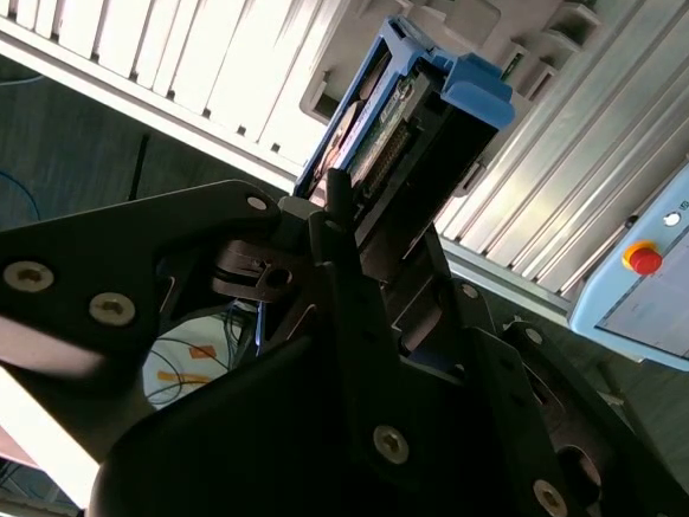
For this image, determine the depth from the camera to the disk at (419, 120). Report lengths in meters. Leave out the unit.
0.125
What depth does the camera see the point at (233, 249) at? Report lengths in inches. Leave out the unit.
4.1
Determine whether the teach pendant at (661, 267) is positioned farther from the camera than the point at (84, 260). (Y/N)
Y
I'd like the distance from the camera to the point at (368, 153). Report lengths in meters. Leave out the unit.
0.149
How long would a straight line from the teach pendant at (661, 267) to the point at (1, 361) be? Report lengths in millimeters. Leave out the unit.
622
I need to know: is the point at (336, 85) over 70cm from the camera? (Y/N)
N
